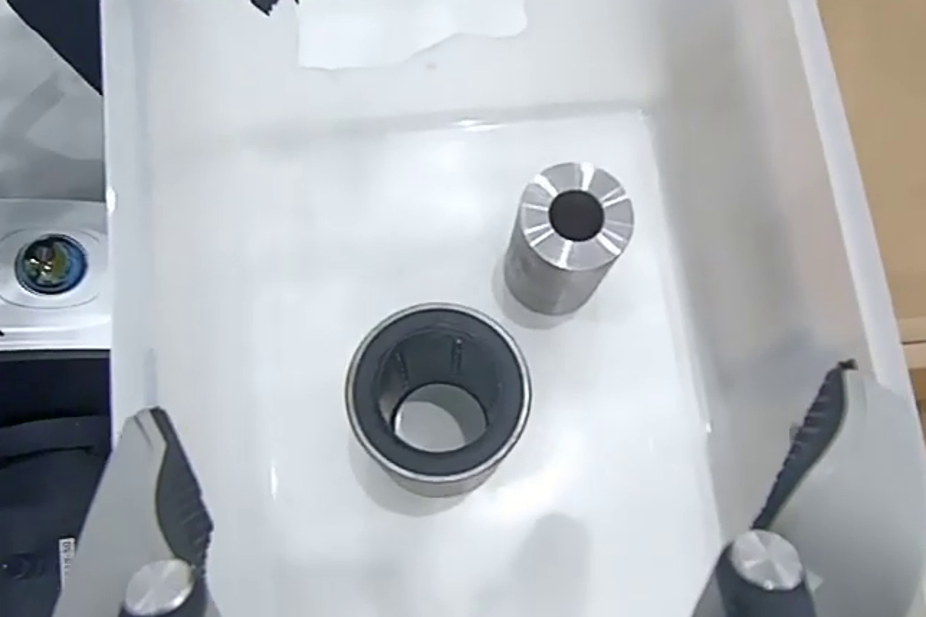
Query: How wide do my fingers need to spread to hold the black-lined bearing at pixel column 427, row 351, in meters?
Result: Approximately 0.052 m.
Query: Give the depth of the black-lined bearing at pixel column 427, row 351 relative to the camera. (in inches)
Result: Approximately 8.5 in.
